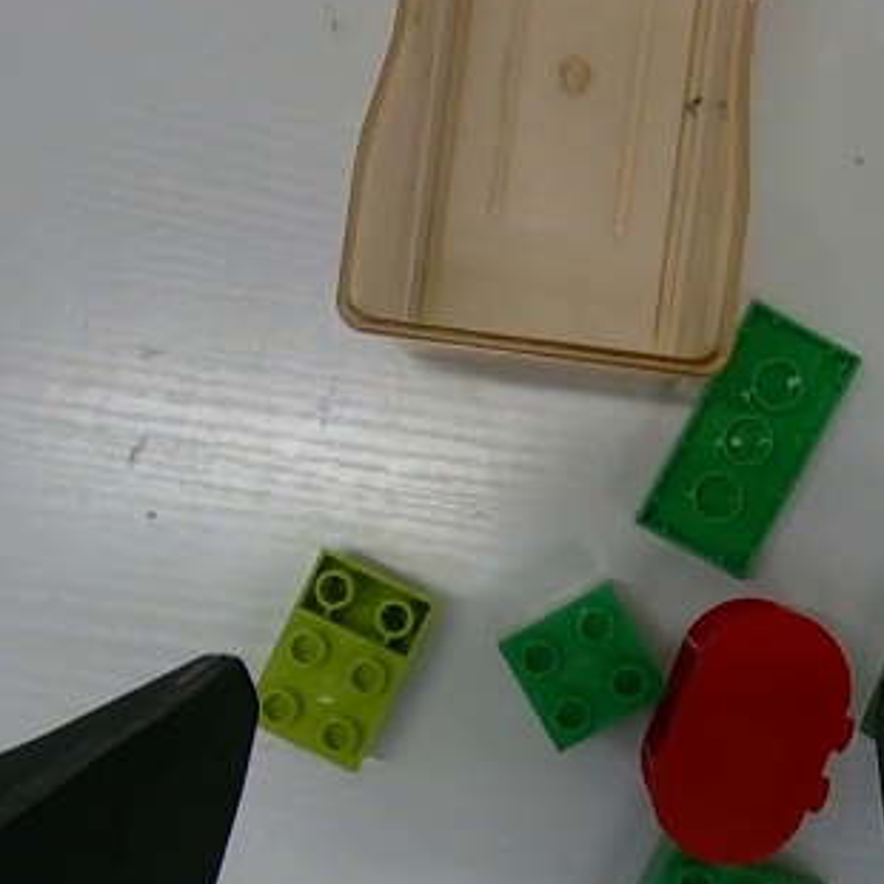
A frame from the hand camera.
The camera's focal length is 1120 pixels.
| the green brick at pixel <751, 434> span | 62 millimetres |
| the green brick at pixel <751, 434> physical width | 31 millimetres |
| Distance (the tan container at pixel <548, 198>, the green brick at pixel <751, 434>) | 80 millimetres |
